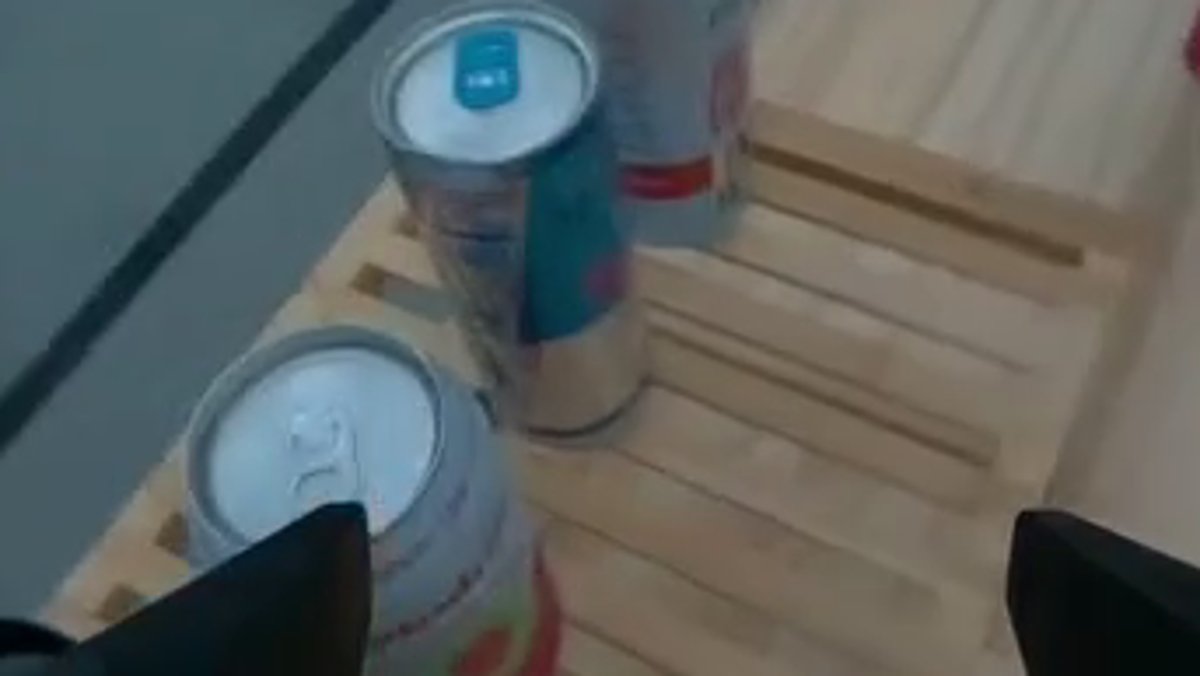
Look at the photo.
- open gripper how much for the blue can, in mm?
- about 47 millimetres
- Tell me how far into the scene the blue can sits, measured from the camera. Give it in mm.
- about 248 millimetres
